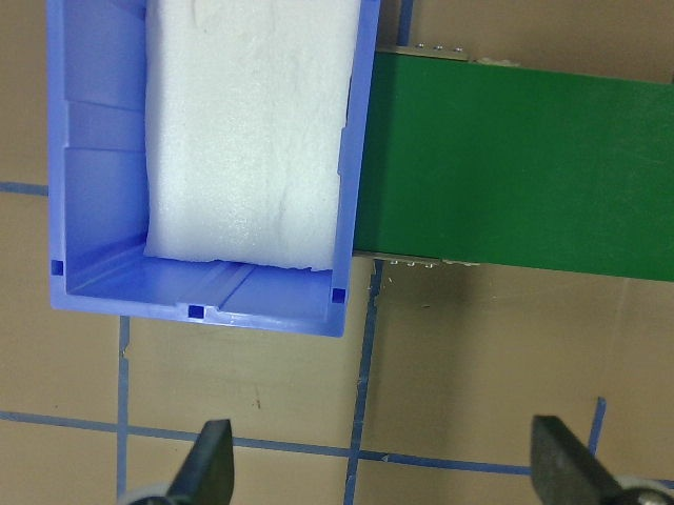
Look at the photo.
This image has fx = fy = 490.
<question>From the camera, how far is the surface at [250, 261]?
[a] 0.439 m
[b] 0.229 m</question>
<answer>[a] 0.439 m</answer>
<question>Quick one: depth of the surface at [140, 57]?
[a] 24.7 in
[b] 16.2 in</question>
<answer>[b] 16.2 in</answer>
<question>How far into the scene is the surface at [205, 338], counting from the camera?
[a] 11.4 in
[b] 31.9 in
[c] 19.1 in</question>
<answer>[c] 19.1 in</answer>
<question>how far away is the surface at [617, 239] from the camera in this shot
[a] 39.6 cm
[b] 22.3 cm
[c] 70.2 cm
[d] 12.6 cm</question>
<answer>[a] 39.6 cm</answer>
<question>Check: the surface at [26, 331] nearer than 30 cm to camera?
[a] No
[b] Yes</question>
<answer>[a] No</answer>
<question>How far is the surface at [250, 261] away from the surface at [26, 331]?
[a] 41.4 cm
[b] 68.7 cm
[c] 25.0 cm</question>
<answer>[c] 25.0 cm</answer>
